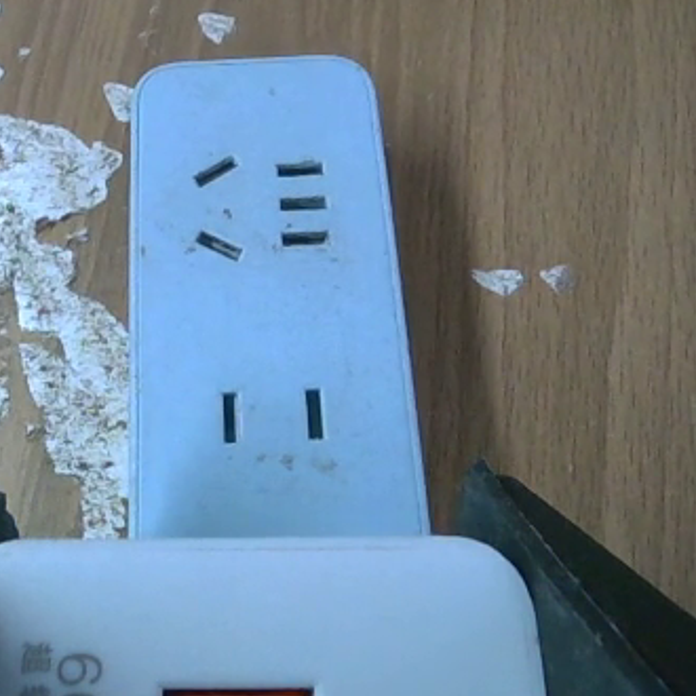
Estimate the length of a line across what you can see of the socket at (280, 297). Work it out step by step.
Actual size: about 4.3 cm
Endpoints: (131, 297), (401, 297)
Size in pixels = 401 - 131 = 270 px
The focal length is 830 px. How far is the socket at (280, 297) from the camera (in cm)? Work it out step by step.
Distance from the camera = focal length * actual size / size in pixels = 830 * 4.3 / 270 = 13.2 cm
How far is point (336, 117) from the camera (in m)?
0.14
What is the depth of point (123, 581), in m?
0.07
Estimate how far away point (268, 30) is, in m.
0.19
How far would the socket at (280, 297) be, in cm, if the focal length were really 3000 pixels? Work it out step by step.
Distance from the camera = focal length * actual size / size in pixels = 3000 * 4.3 / 270 = 47.8 cm
